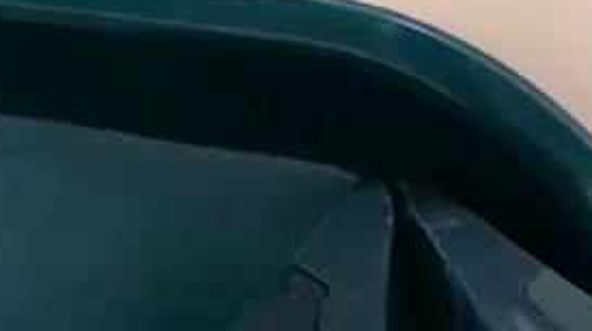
Could you estimate how much farther the point at [463, 33] is from the camera than the point at [351, 211]? Roughly is fine. Tell me briefly.
Answer:
The point at [463, 33] sits 26mm further back.
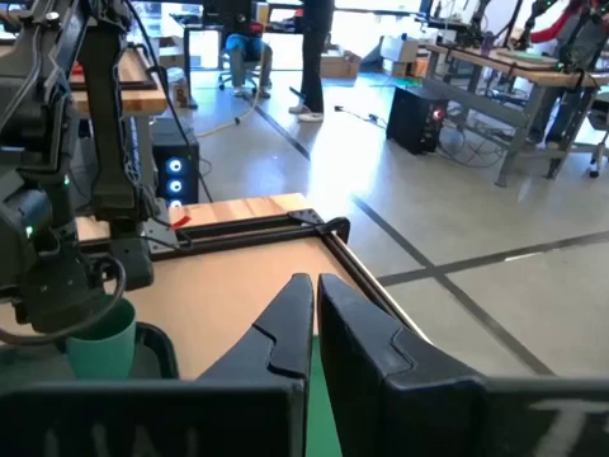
Could you estimate how much farther the point at [426, 221] is from the camera than the point at [170, 314]? Roughly is fine. Tell me briefly.
Answer:
The point at [426, 221] sits 2125mm further back.
